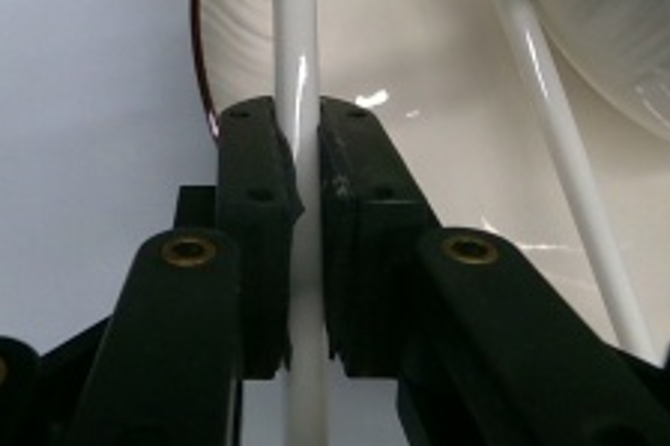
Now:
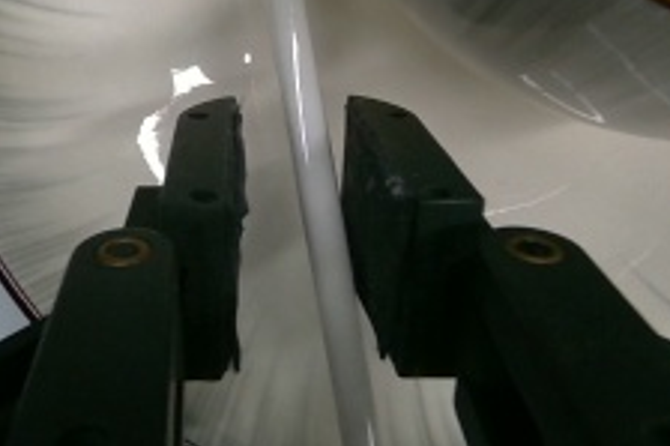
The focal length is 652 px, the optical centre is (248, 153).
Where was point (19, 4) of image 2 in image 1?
[250, 32]
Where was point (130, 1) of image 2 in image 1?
[326, 40]
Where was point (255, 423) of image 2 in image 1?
hidden
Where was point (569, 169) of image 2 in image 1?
out of view
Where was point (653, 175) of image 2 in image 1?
out of view
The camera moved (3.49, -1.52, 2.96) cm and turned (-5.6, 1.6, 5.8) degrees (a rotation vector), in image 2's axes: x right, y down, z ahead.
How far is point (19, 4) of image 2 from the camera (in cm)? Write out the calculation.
Match in image 1: (250, 32)
Lens distortion: small
Without the rotation = (250, 32) rotated by (5.6, -1.6, -5.8) degrees = (216, -34)
Shift in x = 216 - 19 = 197 px
Pixels from centre = 216 - 248 = -32 px
Depth = (focal length * move right - pixels from centre * move ahead) / shift = (652 * 3.49 - (-32) * 2.96) / 197 = (2275.48 - (-94.72)) / 197 = 2370.2 / 197 = 12.0 cm
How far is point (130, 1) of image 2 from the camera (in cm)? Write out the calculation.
Match in image 1: (326, 40)
Lens distortion: small
Without the rotation = (326, 40) rotated by (5.6, -1.6, -5.8) degrees = (294, -33)
Shift in x = 294 - 130 = 164 px
Pixels from centre = 294 - 248 = 46 px
Depth = (focal length * move right - pixels from centre * move ahead) / shift = (652 * 3.49 - 46 * 2.96) / 164 = (2275.48 - 136.16) / 164 = 2139.32 / 164 = 13.0 cm
